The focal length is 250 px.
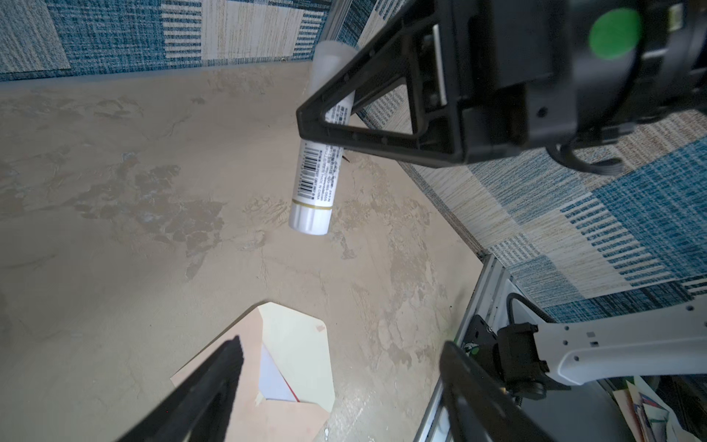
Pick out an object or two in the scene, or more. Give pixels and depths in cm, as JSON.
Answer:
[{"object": "barcoded white tube", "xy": [310, 199], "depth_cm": 14.1}, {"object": "desk", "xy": [114, 229], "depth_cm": 31.2}]

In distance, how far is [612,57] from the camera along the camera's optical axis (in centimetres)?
8.8

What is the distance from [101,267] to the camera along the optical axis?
28.9 cm

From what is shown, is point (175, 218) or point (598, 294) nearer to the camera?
point (175, 218)

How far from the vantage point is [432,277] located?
0.528 m

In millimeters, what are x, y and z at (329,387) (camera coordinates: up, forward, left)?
(-222, 339, 13)

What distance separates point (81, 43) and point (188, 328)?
440 mm

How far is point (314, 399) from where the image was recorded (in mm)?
324

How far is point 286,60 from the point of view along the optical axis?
68.1cm

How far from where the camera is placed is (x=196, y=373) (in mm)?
76

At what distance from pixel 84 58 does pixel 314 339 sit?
1.806 ft

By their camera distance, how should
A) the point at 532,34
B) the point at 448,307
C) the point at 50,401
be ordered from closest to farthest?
1. the point at 532,34
2. the point at 50,401
3. the point at 448,307

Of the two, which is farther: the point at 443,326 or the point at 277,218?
the point at 443,326

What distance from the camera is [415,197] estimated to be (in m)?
0.635

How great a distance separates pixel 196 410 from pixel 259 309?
0.289 m

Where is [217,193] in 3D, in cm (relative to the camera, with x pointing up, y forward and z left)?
(2.9, 39.6, 19.5)

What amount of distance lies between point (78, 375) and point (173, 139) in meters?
0.310

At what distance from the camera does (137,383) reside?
0.259m
